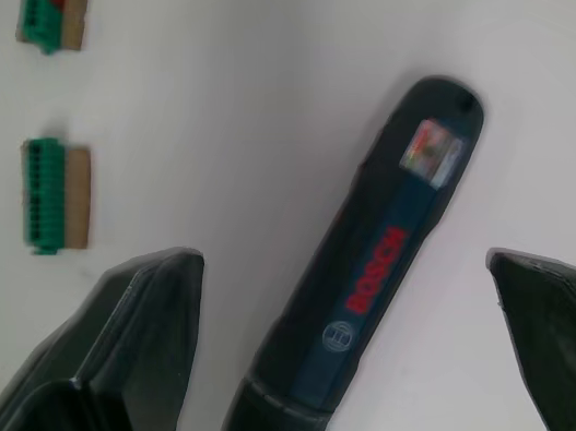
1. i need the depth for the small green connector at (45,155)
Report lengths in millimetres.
I'd estimate 175 mm.
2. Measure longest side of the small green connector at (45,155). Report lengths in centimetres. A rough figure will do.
I'd guess 5 cm.
